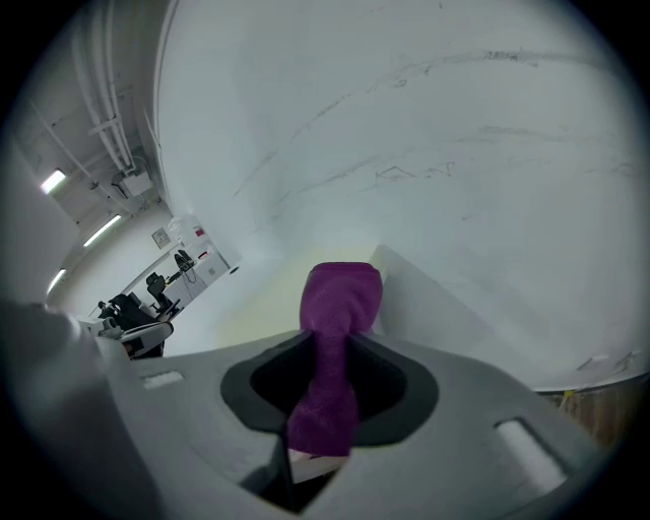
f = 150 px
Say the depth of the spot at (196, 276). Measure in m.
Around 2.283 m.
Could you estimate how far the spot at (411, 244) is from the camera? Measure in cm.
Around 26.1 cm.
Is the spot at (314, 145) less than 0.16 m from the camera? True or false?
False.
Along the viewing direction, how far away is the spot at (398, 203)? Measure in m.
Around 0.233 m.
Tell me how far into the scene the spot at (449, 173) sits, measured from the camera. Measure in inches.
Around 6.4 in.
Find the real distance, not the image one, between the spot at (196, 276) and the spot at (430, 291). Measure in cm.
Around 327.9 cm.
